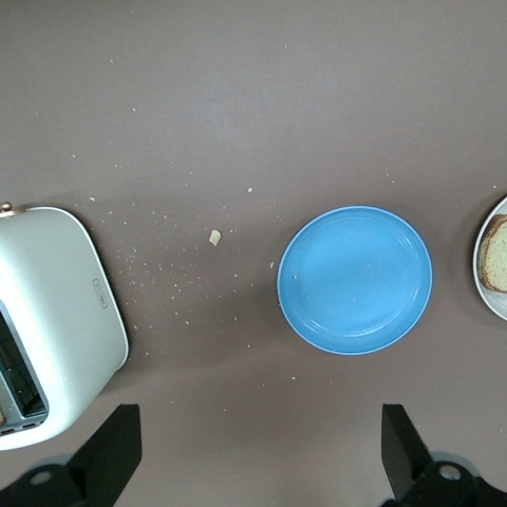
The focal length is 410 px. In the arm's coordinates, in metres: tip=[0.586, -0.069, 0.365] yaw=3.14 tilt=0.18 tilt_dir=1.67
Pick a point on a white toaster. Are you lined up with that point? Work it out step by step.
White toaster: pixel (33, 305)
Going straight down, the gripper lands at: (274, 228)
Error right in the image ≈ -0.223 m
Error up in the image ≈ -0.034 m
Image right, in the arm's axes = (cos(yaw), sin(yaw)) = (cos(3.14), sin(3.14)) = (-1.000, 0.002)
Image up, in the arm's axes = (-sin(yaw), cos(yaw)) = (-0.002, -1.000)
Move = error right × image right + error up × image up = -0.223 × (-1.000, 0.002) + (-0.034) × (-0.002, -1.000) = (0.223, 0.034) m
Target = tip + move = (0.586, -0.069) + (0.223, 0.034) = (0.809, -0.035) m
Distance to move = √(0.223² + 0.034²) = 0.226 m
Lined up (within 0.02 m)? 0.226 ≥ 0.02, so no
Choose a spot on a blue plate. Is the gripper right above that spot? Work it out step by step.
Blue plate: pixel (354, 271)
Going straight down, the gripper lands at: (274, 228)
Error right in the image ≈ 0.103 m
Error up in the image ≈ -0.060 m
Image right, in the arm's axes = (cos(yaw), sin(yaw)) = (cos(3.14), sin(3.14)) = (-1.000, 0.002)
Image up, in the arm's axes = (-sin(yaw), cos(yaw)) = (-0.002, -1.000)
Move = error right × image right + error up × image up = 0.103 × (-1.000, 0.002) + (-0.060) × (-0.002, -1.000) = (-0.103, 0.060) m
Target = tip + move = (0.586, -0.069) + (-0.103, 0.060) = (0.483, -0.009) m
Distance to move = √((-0.103)² + 0.060²) = 0.119 m
Lined up (within 0.02 m)? 0.119 ≥ 0.02, so no
